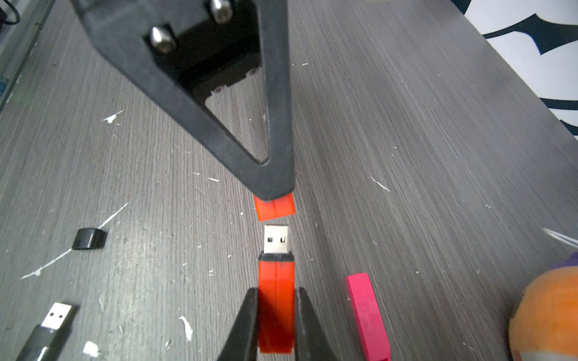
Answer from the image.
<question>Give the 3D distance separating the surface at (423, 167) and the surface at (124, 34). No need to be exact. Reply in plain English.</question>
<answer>Close to 28 centimetres.</answer>
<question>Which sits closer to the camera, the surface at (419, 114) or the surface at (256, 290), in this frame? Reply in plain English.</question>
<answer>I'd say the surface at (256, 290).</answer>
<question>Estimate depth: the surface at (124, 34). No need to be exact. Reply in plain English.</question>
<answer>I'd say 6 centimetres.</answer>
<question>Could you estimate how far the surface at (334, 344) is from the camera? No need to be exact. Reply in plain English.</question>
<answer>The depth is 15 centimetres.</answer>
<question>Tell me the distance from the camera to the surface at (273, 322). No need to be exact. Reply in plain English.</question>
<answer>Maybe 9 centimetres.</answer>
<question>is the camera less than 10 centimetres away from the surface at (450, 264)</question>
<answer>No.</answer>
